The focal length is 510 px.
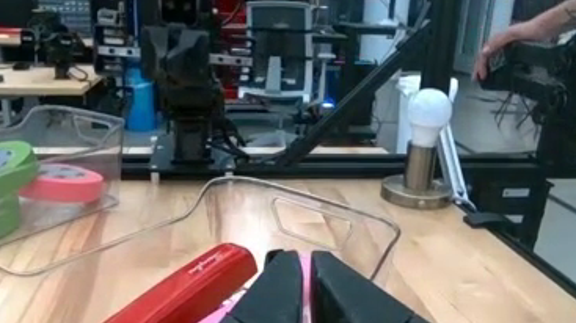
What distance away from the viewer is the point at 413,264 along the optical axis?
1.744 ft

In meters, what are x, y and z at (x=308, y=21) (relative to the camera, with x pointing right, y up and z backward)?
(0.133, 0.955, -3.544)

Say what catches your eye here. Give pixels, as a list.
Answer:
- red-pink ring (61, 185)

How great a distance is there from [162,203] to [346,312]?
0.602 metres

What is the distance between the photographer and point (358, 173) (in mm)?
800

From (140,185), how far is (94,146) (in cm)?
10.0

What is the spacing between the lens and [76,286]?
1.479 feet

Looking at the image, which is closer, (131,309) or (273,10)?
(131,309)

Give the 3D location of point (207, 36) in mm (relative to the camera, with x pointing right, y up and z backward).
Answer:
(-89, 137, -564)

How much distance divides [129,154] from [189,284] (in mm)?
491

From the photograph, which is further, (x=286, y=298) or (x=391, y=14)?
(x=391, y=14)

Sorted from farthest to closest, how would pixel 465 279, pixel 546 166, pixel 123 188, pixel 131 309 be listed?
pixel 546 166
pixel 123 188
pixel 465 279
pixel 131 309

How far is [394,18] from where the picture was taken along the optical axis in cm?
431.1

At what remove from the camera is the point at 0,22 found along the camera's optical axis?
4471mm

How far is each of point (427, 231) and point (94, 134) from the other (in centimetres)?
46.0

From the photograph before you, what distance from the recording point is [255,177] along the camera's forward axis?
0.769 meters

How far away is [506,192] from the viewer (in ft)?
2.738

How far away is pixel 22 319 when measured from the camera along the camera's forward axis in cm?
39.6
